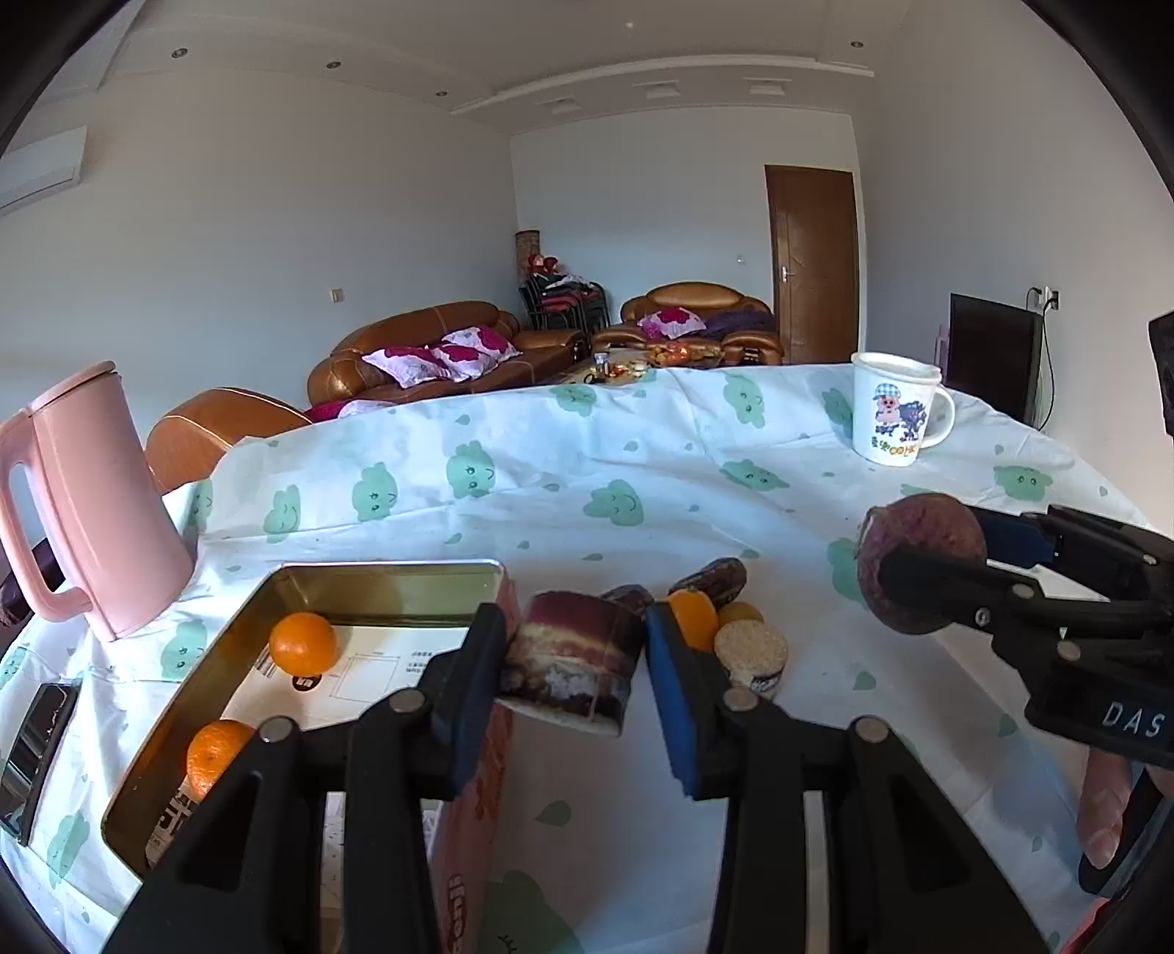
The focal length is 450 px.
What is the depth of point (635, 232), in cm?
384.0
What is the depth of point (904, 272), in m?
2.531
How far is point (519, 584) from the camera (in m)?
0.267
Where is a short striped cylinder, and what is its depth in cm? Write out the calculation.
Location: (569, 657)
Opposite edges: (509, 642), (633, 673)
Size in pixels = sqrt((633 - 509)^2 + (673 - 642)^2) = 128 px
True size ≈ 3.1 cm
Distance = focal length * true size / size in pixels = 450 * 3.1 / 128 = 10.9 cm
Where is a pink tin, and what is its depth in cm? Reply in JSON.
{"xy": [478, 807], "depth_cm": 12.3}
